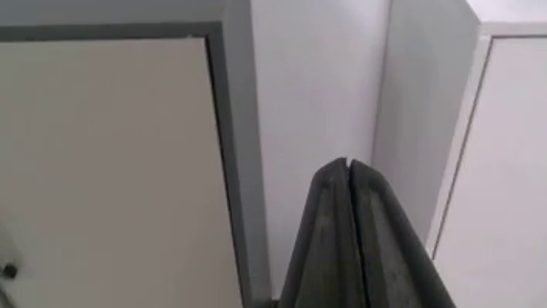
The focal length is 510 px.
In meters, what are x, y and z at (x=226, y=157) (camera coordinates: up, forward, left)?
(-0.003, 0.388, 0.035)

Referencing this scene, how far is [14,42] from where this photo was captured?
329mm

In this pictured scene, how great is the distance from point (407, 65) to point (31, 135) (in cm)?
32.6

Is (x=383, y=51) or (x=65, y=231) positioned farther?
(x=383, y=51)

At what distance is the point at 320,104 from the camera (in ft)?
2.107

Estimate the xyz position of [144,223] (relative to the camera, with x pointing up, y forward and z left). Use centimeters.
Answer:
(-5.9, 43.1, 10.8)

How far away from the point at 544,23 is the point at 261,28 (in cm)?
32.9

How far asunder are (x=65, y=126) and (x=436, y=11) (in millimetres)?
287

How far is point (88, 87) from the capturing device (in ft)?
1.145

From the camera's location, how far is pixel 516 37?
31.5 centimetres

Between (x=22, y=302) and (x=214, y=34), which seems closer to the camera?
(x=214, y=34)

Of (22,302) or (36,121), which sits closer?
(36,121)

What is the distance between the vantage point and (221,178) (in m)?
0.400

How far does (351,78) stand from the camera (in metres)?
0.614

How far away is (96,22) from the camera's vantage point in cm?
32.3

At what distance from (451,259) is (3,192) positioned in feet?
1.270

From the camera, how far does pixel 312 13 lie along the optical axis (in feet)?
1.848

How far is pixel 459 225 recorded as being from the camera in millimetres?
426

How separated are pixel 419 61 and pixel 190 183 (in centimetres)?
22.1

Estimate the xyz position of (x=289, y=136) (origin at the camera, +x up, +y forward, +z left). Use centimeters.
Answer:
(2.1, 67.8, -2.2)

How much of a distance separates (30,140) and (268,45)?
29.4 cm

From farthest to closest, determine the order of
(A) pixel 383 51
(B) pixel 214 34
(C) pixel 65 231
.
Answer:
(A) pixel 383 51
(C) pixel 65 231
(B) pixel 214 34

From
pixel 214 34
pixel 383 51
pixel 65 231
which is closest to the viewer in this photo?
pixel 214 34
